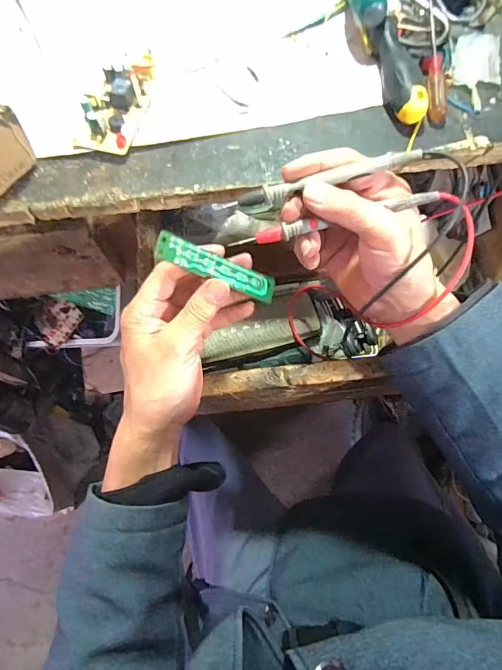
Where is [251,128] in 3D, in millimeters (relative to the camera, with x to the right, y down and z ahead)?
(1, -178, 355)

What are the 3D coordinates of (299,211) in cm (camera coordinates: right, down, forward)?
(3.4, -8.7, 29.1)

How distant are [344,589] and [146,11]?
0.618 meters

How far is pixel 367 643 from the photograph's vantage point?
0.241m

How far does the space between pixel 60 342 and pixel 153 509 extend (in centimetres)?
61.0

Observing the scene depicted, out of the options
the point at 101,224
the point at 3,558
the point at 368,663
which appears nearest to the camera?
the point at 368,663

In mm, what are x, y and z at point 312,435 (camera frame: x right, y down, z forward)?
(153, 250, 1027)

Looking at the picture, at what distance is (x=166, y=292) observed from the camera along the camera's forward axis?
1.039ft

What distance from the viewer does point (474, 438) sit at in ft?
1.054

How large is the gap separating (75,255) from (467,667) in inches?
18.35

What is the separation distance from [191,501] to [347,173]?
0.480 m

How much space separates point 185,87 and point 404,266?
25.1cm

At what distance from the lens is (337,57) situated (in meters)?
0.379

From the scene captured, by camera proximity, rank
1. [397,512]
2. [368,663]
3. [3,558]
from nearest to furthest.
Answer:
[368,663]
[397,512]
[3,558]

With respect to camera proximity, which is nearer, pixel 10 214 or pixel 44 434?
pixel 10 214

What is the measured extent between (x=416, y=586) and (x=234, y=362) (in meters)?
0.305

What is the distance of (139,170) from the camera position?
0.344 m

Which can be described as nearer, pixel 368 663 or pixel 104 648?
pixel 368 663

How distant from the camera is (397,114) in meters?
0.346

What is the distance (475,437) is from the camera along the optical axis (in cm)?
32.0

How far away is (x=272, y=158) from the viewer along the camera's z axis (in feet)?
1.135

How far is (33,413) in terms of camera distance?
0.993m
